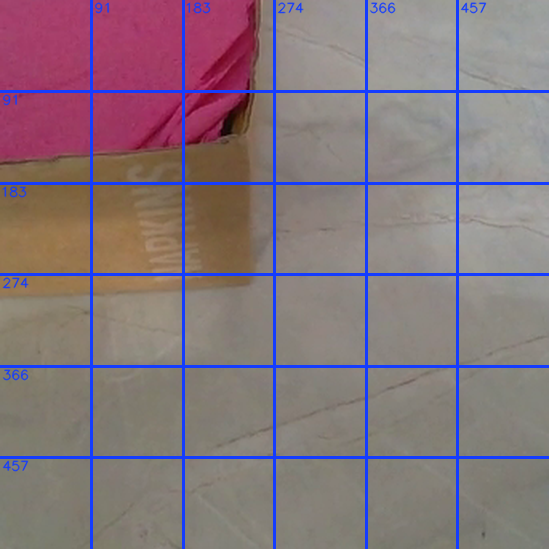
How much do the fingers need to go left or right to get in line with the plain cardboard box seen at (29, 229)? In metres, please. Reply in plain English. Around 0.056 meters left.
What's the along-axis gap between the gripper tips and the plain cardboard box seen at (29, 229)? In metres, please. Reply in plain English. Around 0.047 meters forward.
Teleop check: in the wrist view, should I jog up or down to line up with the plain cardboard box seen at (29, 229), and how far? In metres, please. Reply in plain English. It's 0.005 meters up.
